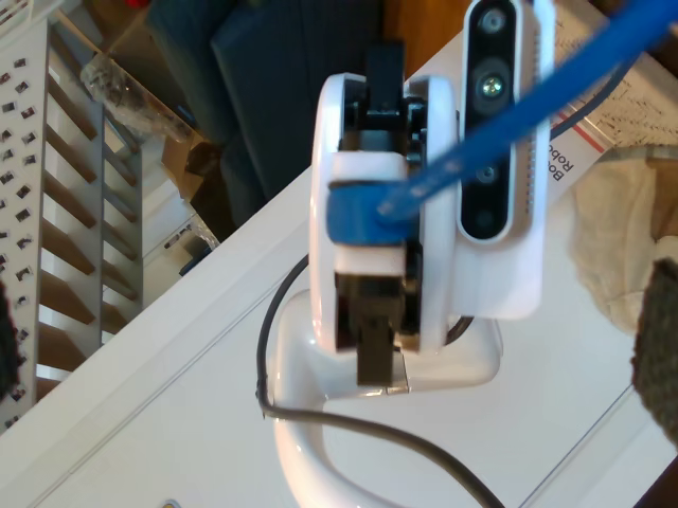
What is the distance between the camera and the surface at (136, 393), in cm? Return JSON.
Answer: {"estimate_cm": 137.9}
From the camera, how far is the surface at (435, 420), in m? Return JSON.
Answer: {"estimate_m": 1.389}
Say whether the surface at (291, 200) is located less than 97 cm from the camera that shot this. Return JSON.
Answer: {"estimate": false}
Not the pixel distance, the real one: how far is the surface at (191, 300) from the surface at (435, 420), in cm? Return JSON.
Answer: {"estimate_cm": 60.1}
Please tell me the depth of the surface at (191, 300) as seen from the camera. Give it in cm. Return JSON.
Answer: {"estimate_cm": 145.3}
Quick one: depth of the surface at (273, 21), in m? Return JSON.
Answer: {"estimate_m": 2.007}
